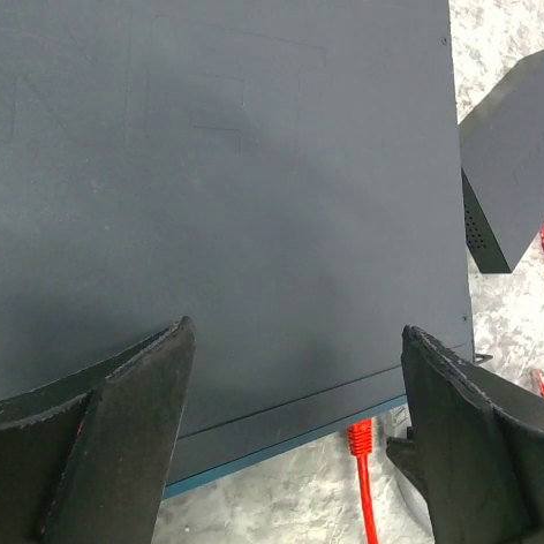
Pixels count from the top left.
Measured from the fingertips, the small black box located at x=522, y=149 is 26 cm away.
